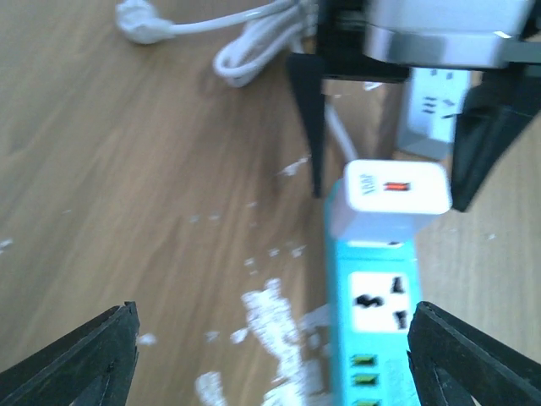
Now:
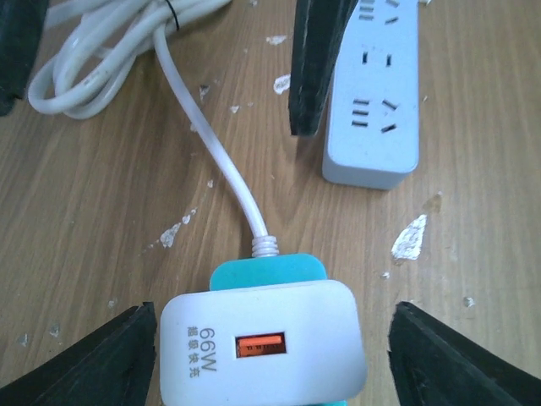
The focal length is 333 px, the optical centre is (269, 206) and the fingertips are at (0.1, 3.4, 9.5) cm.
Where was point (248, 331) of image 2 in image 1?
[390, 180]
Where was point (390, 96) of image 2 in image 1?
[449, 98]
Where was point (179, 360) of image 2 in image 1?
[356, 187]
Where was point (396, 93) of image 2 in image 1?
[453, 96]
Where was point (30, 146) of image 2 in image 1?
[196, 100]
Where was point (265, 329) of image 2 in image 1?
[400, 181]
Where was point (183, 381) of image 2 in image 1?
[358, 196]
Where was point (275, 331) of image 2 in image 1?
[405, 182]
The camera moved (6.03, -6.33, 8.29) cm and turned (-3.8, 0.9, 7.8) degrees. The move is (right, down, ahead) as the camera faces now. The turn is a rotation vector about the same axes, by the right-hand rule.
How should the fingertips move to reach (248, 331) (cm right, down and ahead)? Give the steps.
Match in image 1: (390, 180)
Lens distortion: small
Without the rotation = (390, 180) rotated by (3.8, -0.9, -7.8) degrees = (379, 142)
Disparity in y = 142 − 331 = -189 px
Pixels from centre = 142 − 206 = -64 px
Depth = (focal length × move down − pixels from centre × move ahead) / disparity = (333 × (-6.33) − (-64) × 8.29) / (-189) = (-2107.89 − (-530.56)) / (-189) = -1577.33 / (-189) = 8.3 cm
Right of the camera = (x − centre x) × depth / focal length = (248 − 269) × 8.3 / 333 = -0.5 cm
Down from the camera = (y − centre y) × depth / focal length = (331 − 206) × 8.3 / 333 = 3.1 cm
Offset = (right, down, depth) − fingertips = (-0.5, 3.1, 8.3) − (0.1, 3.4, 9.5) = (-0.6, -0.3, -1.2) cm
Between the fingers? yes
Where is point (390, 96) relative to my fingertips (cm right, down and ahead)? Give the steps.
Match in image 1: (449, 98)
Lens distortion: small
Without the rotation = (449, 98) rotated by (3.8, -0.9, -7.8) degrees = (429, 50)
Disparity in y = 50 − 96 = -46 px
Pixels from centre = 50 − 206 = -156 px
Depth = (focal length × move down − pixels from centre × move ahead) / disparity = (333 × (-6.33) − (-156) × 8.29) / (-46) = (-2107.89 − (-1293.24)) / (-46) = -814.65 / (-46) = 17.7 cm
Right of the camera = (x − centre x) × depth / focal length = (390 − 269) × 17.7 / 333 = 6.4 cm
Down from the camera = (y − centre y) × depth / focal length = (96 − 206) × 17.7 / 333 = -5.8 cm
Offset = (right, down, depth) − fingertips = (6.4, -5.8, 17.7) − (0.1, 3.4, 9.5) = (6.3, -9.2, 8.2) cm
Between the fingers? no
